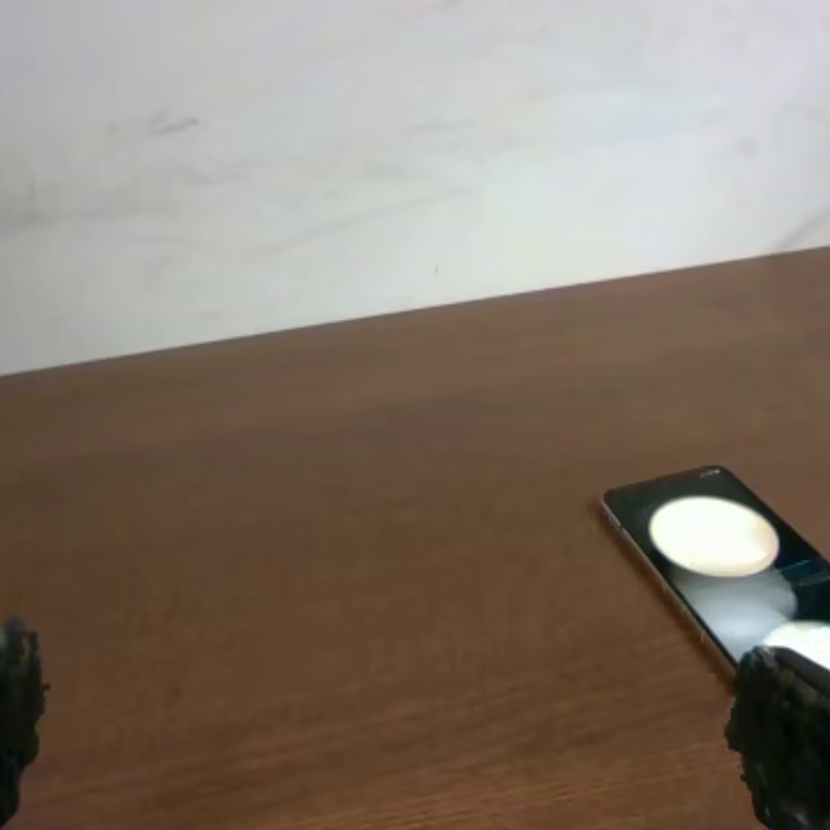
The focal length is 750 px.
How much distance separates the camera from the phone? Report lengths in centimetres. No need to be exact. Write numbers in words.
thirty-two centimetres
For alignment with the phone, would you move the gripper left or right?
right
